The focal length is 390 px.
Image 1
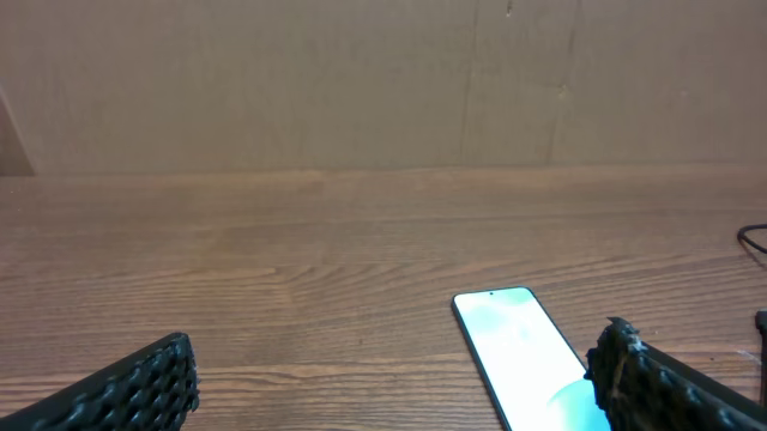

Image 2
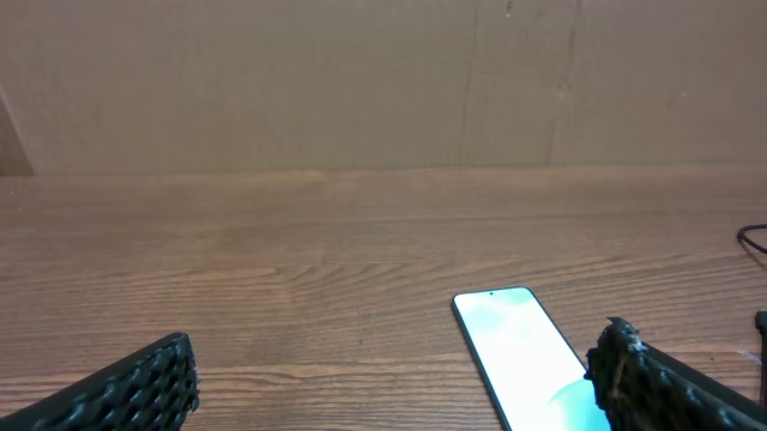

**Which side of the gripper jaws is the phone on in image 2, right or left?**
right

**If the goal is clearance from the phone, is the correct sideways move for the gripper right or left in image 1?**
left

